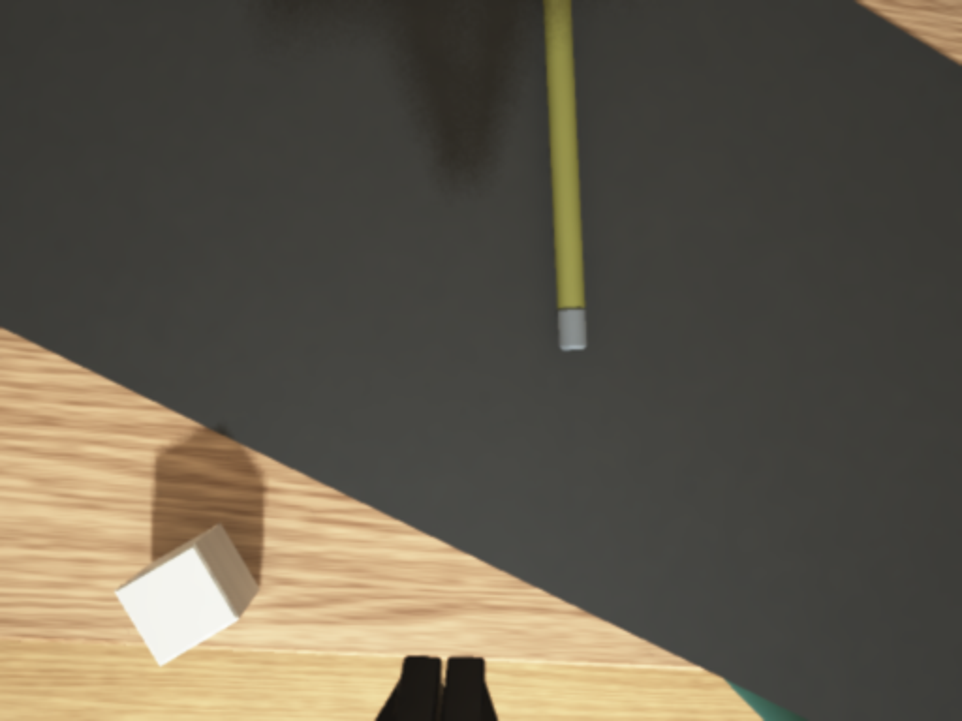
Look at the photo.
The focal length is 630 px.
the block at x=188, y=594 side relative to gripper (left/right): left
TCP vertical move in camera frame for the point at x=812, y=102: up
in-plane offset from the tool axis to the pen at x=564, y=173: 0.026 metres to the right, 0.076 metres up
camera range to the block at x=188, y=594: 0.160 metres
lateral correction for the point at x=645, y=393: right
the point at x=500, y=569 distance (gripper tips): 0.082 metres
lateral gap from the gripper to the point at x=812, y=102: 0.106 metres to the right
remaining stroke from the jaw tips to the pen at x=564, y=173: 0.111 metres
